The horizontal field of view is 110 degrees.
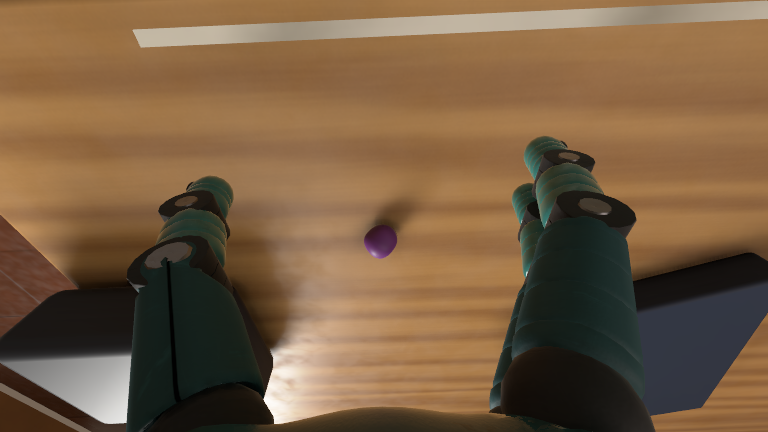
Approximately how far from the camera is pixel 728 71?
174 millimetres

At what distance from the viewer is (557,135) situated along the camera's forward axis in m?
0.195

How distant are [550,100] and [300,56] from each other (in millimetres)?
162

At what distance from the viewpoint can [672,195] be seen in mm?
228

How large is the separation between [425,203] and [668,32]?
17.8 centimetres

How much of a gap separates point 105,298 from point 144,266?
0.267 meters

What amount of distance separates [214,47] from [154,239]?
0.579ft

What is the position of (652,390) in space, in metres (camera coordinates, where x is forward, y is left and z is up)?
(0.370, -0.364, -0.237)

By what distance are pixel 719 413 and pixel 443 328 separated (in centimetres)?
65.2

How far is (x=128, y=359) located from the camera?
0.221 m

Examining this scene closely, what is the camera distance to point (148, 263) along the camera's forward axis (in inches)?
2.88

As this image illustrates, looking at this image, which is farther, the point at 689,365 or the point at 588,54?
the point at 689,365

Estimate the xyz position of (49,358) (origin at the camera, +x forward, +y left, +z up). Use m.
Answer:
(0.218, 0.268, -0.114)

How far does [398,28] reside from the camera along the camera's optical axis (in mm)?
110

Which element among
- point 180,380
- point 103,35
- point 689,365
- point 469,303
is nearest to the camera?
point 180,380

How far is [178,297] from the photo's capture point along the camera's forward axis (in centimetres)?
6.4

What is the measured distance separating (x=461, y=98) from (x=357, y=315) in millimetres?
246

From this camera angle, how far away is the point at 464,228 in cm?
24.2

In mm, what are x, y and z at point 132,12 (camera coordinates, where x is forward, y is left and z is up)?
(148, 137, 111)

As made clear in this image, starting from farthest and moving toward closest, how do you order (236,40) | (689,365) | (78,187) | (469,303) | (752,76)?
(689,365)
(469,303)
(78,187)
(752,76)
(236,40)

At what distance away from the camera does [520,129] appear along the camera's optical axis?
0.192 meters

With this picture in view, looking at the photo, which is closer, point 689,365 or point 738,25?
point 738,25

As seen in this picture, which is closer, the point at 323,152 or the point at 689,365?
the point at 323,152
